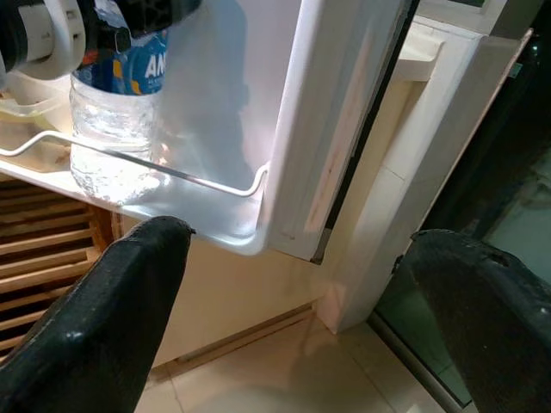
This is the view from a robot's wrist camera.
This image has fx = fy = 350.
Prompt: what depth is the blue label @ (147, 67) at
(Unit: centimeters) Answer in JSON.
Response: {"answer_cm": 25}

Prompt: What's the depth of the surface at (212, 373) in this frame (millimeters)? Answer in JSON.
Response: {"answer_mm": 855}

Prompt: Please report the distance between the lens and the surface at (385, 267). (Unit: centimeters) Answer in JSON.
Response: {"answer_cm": 93}

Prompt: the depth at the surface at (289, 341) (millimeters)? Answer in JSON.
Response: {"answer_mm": 939}

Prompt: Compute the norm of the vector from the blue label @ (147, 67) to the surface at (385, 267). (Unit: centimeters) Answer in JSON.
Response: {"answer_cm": 82}

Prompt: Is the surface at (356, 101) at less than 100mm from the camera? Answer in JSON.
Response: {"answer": false}

